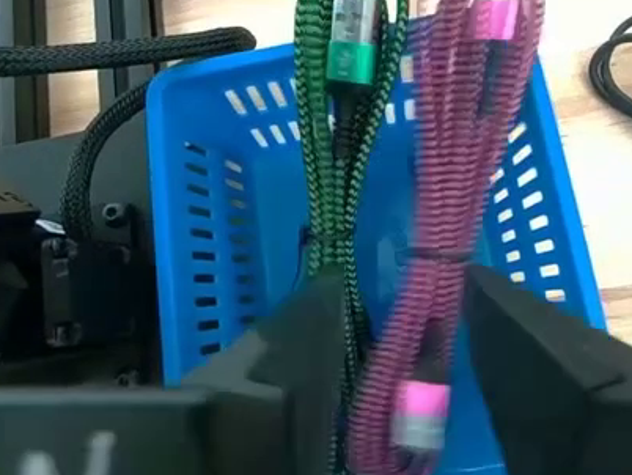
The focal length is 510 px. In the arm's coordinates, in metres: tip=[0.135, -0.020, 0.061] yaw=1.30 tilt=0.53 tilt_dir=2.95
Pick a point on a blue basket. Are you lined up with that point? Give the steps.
Blue basket: pixel (224, 230)
Going straight down, the gripper lands at: (407, 290)
Offset right in the picture ≈ -0.062 m
Offset up in the picture ≈ 0.022 m
Picture right, in the arm's axes = (cos(yaw), sin(yaw)) = (cos(1.30), sin(1.30)) = (0.267, 0.964)
Picture up, in the arm's axes = (-sin(yaw), cos(yaw)) = (-0.964, 0.267)
Move = offset right × picture right + offset up × picture up = -0.062 × (0.267, 0.964) + 0.022 × (-0.964, 0.267) = (-0.038, -0.054) m
Target = tip + move = (0.135, -0.020) + (-0.038, -0.054) = (0.097, -0.074) m
Distance to move = √((-0.038)² + (-0.054)²) = 0.066 m
Lined up (within 0.02 m)? 0.066 ≥ 0.02, so no
